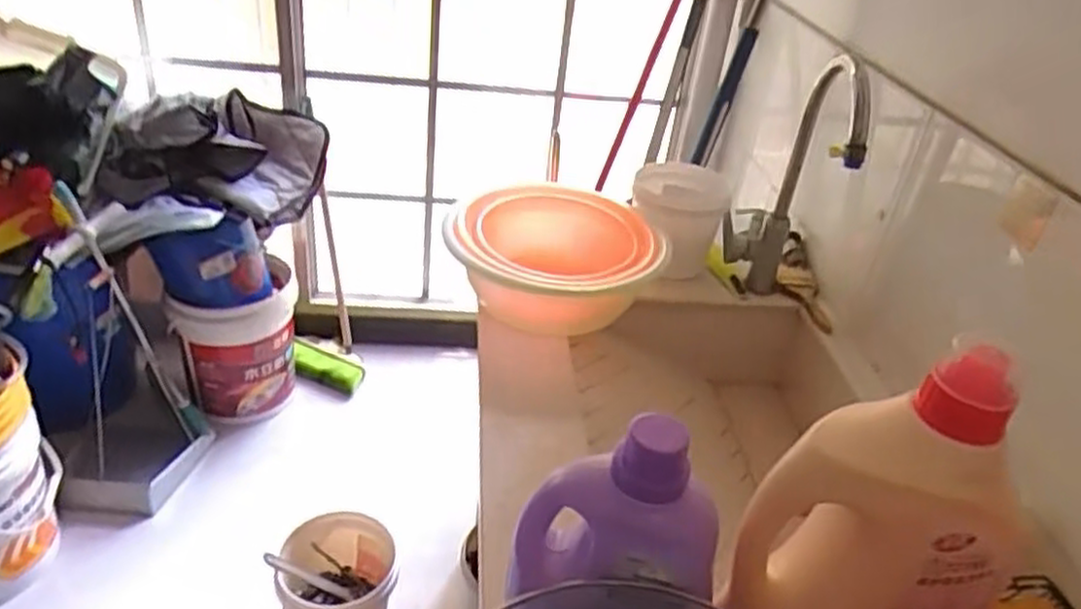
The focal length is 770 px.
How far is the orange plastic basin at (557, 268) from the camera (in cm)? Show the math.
Edges: (444, 219), (663, 268)
Actual size ≈ 34.2 cm
Size in pixels = √((663 − 444)² + (268 − 219)²) = 224 px
Depth = focal length × actual size / size in pixels = 770 × 34.2 / 224 = 117.6 cm
